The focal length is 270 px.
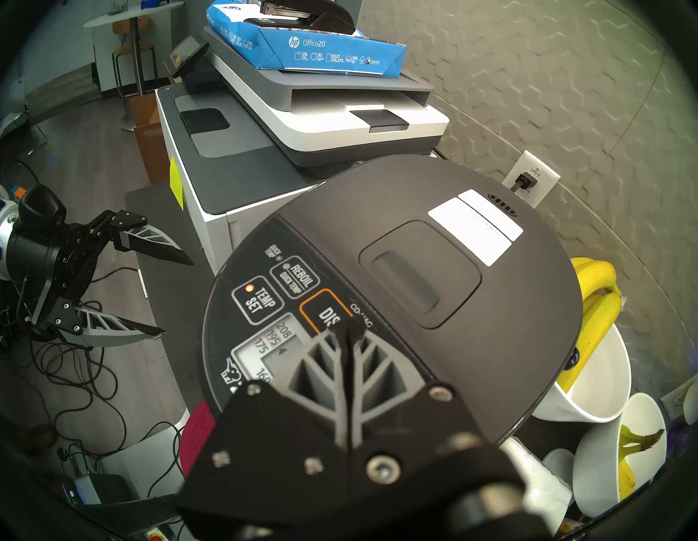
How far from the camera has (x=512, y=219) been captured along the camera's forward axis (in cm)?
19.8

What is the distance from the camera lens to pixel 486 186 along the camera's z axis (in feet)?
0.74

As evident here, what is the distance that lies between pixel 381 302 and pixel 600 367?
1.576 ft

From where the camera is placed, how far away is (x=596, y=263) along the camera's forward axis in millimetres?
313

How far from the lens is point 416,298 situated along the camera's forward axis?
0.444 ft

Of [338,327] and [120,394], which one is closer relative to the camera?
[338,327]

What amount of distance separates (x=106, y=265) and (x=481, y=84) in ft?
6.15

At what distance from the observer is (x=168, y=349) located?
392 millimetres

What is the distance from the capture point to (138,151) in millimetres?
1965

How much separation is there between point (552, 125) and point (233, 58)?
489mm

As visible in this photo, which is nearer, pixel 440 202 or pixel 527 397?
pixel 527 397

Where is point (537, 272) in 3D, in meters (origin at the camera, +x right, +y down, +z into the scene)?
(0.132, 0.005, 0.169)

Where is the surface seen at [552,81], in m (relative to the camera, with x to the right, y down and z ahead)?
(0.321, -0.285, 0.332)

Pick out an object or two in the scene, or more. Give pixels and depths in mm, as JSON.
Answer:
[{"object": "button", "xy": [327, 316], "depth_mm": 123}]

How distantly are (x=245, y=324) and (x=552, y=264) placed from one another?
0.21m

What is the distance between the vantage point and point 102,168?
5.839 ft

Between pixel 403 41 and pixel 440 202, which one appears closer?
pixel 440 202

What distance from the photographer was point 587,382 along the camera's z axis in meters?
0.36
